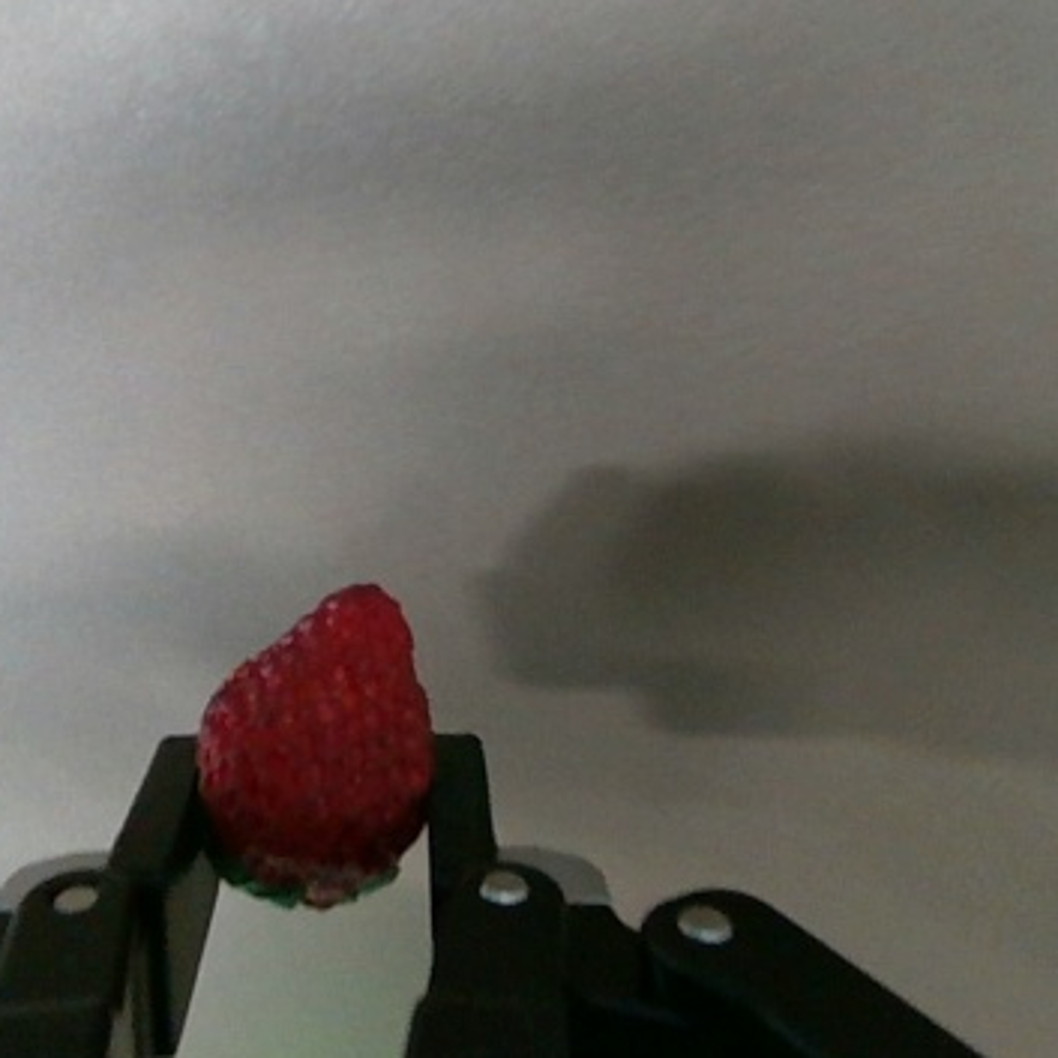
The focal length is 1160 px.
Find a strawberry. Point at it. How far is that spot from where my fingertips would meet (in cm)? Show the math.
Where the fingertips would meet: at (320, 801), depth ≈ 16.4 cm
Strawberry: at (313, 747), depth ≈ 14.0 cm
Forward = object depth − fingertip depth = 14.0 − 16.4 = -2.4 cm
Right of the fingertips ≈ 0.1 cm
Down from the fingertips ≈ -1.5 cm
Straight-line distance = √(forward² + right² + down²) = √((-2.4)² + 0.1² + (-1.5)²) = 2.8 cm
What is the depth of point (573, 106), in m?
0.144
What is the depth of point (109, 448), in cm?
21.2
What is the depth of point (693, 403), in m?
0.154
